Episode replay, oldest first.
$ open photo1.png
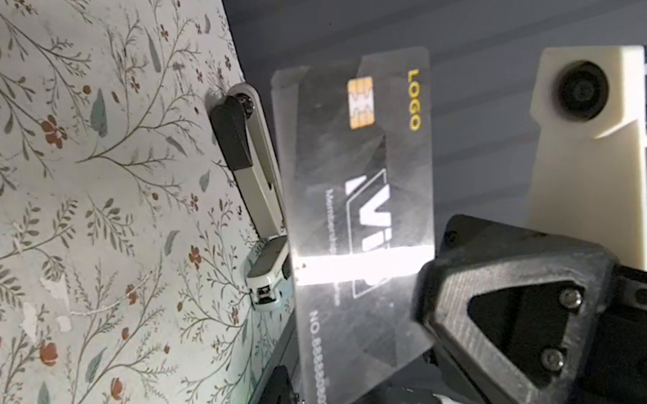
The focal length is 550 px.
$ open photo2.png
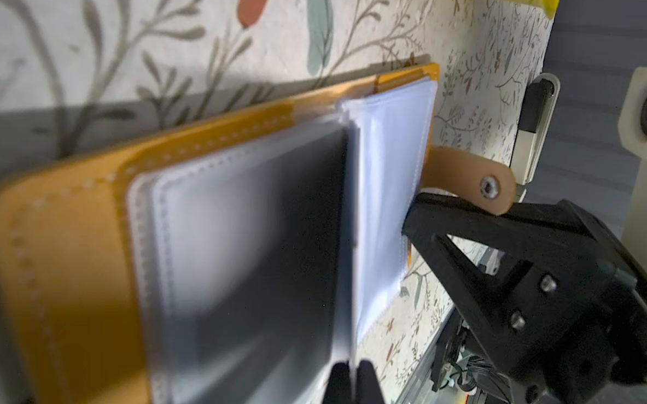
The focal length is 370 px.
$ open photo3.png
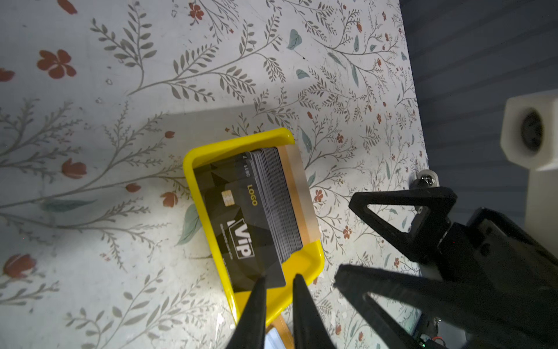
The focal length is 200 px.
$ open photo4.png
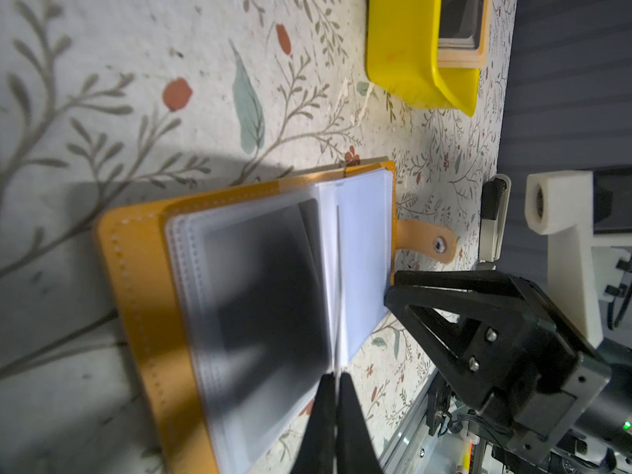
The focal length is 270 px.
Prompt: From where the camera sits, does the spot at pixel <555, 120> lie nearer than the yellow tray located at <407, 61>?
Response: nope

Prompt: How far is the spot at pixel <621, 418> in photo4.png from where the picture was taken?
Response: about 5.1 in

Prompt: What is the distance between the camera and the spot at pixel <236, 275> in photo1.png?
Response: about 20.3 in

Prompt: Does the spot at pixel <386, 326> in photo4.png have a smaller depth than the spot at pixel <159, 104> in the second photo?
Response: nope

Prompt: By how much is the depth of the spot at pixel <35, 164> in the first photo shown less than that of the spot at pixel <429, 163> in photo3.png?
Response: 9.9 in

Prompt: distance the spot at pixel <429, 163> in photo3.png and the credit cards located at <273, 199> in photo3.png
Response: about 22.5 in

